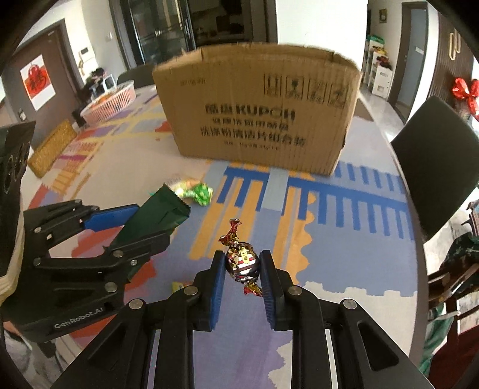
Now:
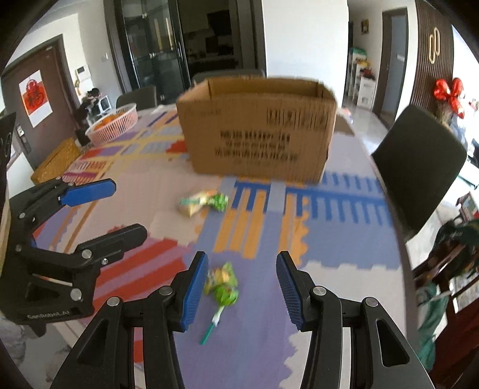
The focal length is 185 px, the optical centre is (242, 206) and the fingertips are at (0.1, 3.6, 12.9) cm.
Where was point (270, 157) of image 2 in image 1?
[269, 139]
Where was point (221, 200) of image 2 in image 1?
[204, 191]
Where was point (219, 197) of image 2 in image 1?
[201, 188]
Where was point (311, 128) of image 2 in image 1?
[324, 102]
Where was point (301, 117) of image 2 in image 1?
[311, 86]
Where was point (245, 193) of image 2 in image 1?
[235, 184]
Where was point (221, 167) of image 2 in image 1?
[209, 149]
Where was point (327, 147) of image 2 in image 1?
[344, 129]
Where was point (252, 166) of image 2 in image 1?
[246, 150]
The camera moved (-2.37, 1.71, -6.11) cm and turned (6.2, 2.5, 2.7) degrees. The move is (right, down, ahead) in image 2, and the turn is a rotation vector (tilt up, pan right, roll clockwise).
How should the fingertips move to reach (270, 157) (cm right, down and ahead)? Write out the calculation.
In image 1: (269, 139)
Lens distortion: small
Without the rotation = (269, 139) rotated by (-6.2, -2.5, -2.7) degrees = (257, 160)
Shift in x = 257 − 270 = -13 px
Pixels from centre = 257 − 242 = 15 px
Depth = (focal length × move right − pixels from centre × move ahead) ÷ shift = (185 × (-2.37) − 15 × (-6.11)) ÷ (-13) = (-438.45 − (-91.65)) ÷ (-13) = -346.8 ÷ (-13) = 26.7 cm
Right of the camera ≈ 4.2 cm
Down from the camera ≈ -7.2 cm
Offset = (right, down, depth) − fingertips = (4.2, -7.2, 26.7) − (0.1, 3.6, 12.9) = (4.1, -10.8, 13.8) cm
Would the fingertips close on that exact spot? no
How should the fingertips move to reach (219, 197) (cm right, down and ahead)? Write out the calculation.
In image 1: (201, 188)
Lens distortion: small
Without the rotation = (201, 188) rotated by (-6.2, -2.5, -2.7) degrees = (192, 210)
Shift in x = 192 − 219 = -27 px
Pixels from centre = 192 − 242 = -50 px
Depth = (focal length × move right − pixels from centre × move ahead) ÷ shift = (185 × (-2.37) − (-50) × (-6.11)) ÷ (-27) = (-438.45 − 305.5) ÷ (-27) = -743.95 ÷ (-27) = 27.6 cm
Right of the camera = (x − centre x) × depth ÷ focal length = (219 − 242) × 27.6 ÷ 185 = -3.4 cm
Down from the camera = (y − centre y) × depth ÷ focal length = (197 − 206) × 27.6 ÷ 185 = -1.3 cm
Offset = (right, down, depth) − fingertips = (-3.4, -1.3, 27.6) − (0.1, 3.6, 12.9) = (-3.5, -4.9, 14.7) cm
Would the fingertips close on that exact spot? no
